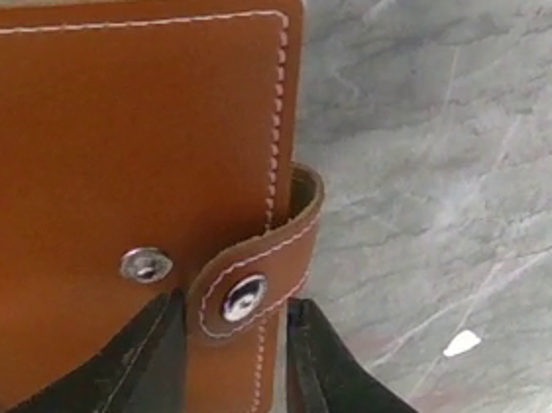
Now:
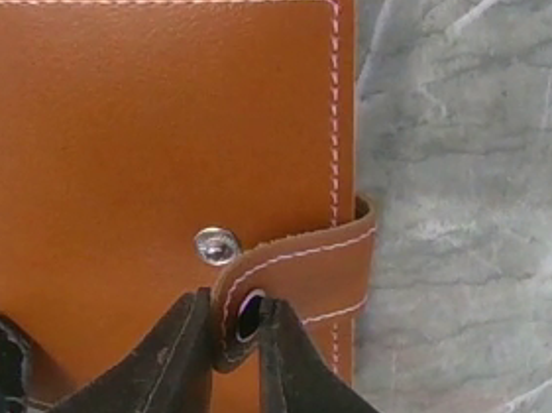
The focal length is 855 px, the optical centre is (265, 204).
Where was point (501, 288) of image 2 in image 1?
[399, 244]
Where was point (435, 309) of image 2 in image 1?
[337, 272]
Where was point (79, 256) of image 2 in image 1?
out of view
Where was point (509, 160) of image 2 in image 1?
[414, 132]
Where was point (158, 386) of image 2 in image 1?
on the gripper
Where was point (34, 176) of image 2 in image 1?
out of view
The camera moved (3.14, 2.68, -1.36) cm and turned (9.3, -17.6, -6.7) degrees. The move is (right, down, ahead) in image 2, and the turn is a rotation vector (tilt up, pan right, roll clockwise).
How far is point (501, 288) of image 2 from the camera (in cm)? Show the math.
Match in image 1: (399, 244)
Lens distortion: small
Without the rotation = (399, 244) rotated by (-9.3, 17.6, 6.7) degrees = (683, 432)
Parallax in x = 683 − 501 = 182 px
Pixels from centre = 683 − 265 = 418 px
Depth = (focal length × move right − pixels from centre × move ahead) ÷ parallax = (855 × 3.14 − 418 × (-1.36)) ÷ 182 = (2684.7 − (-568.48)) ÷ 182 = 3253.18 ÷ 182 = 17.9 cm
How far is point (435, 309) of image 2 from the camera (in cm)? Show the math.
Match in image 1: (337, 272)
Lens distortion: small
Without the rotation = (337, 272) rotated by (-9.3, 17.6, 6.7) degrees = (605, 452)
Parallax in x = 605 − 435 = 170 px
Pixels from centre = 605 − 265 = 340 px
Depth = (focal length × move right − pixels from centre × move ahead) ÷ parallax = (855 × 3.14 − 340 × (-1.36)) ÷ 170 = (2684.7 − (-462.4)) ÷ 170 = 3147.1 ÷ 170 = 18.5 cm
